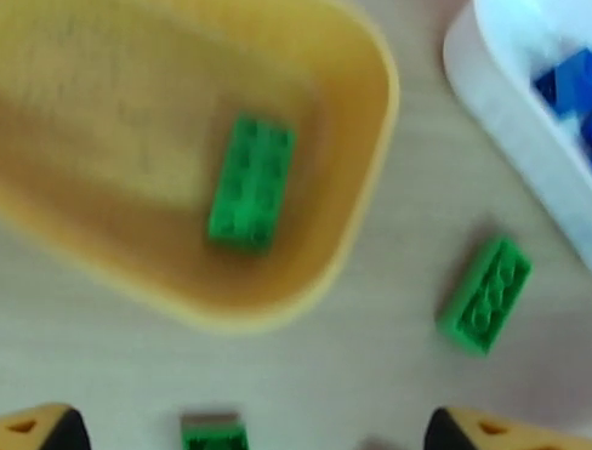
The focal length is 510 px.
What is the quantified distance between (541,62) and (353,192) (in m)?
0.236

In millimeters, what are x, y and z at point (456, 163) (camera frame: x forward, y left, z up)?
(306, -101, 37)

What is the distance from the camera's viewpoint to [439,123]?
30.8 cm

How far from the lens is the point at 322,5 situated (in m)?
0.231

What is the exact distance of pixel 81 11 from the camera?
0.833 ft

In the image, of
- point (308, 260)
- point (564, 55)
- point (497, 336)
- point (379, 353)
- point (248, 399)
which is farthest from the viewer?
point (564, 55)

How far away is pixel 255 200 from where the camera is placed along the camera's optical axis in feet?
0.796

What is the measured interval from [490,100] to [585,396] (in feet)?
0.732

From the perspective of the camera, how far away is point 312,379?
0.849ft

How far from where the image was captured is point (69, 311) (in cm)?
23.1

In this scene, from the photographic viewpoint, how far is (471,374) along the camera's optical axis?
0.285 metres

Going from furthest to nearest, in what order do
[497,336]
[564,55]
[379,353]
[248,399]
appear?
[564,55], [497,336], [379,353], [248,399]

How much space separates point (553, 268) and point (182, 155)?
0.252 metres

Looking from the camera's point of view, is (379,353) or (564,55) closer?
(379,353)

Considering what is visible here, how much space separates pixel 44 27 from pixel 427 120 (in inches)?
9.31

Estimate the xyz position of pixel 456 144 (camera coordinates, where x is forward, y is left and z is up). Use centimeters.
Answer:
(30.9, -10.2, 4.9)

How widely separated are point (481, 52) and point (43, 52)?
246mm

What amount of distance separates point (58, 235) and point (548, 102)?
31.1 centimetres

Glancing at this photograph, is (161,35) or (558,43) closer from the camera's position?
(161,35)

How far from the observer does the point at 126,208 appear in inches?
9.63

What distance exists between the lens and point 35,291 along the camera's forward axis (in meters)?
0.228

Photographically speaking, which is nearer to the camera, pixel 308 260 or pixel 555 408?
pixel 308 260

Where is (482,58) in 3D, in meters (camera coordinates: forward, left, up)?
(0.266, -0.108, 0.092)
